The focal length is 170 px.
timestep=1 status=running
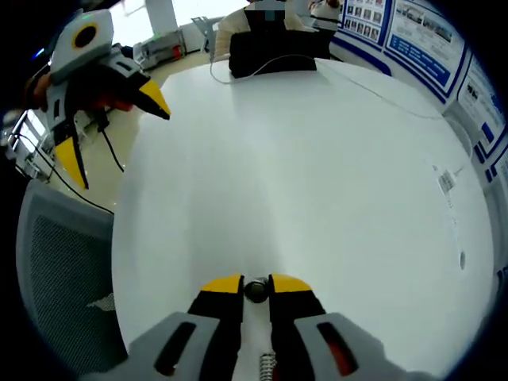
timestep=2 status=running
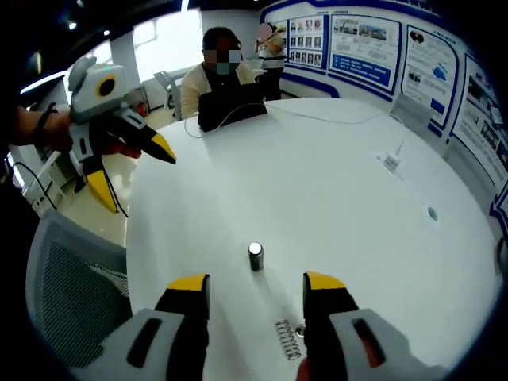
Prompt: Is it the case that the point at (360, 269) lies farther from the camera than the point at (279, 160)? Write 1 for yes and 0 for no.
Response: 0

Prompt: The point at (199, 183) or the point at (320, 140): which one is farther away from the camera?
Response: The point at (320, 140)

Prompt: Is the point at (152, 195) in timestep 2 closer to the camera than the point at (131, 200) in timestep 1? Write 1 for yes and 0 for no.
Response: 0

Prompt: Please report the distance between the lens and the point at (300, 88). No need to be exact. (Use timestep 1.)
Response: 11 inches

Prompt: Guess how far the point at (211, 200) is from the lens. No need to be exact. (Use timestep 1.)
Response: 7 inches

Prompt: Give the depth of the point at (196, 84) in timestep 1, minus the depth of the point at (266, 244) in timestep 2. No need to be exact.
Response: 4 inches

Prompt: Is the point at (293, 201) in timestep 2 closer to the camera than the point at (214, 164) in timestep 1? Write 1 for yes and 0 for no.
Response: 0

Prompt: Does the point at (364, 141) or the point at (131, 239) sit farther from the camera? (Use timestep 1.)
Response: The point at (364, 141)

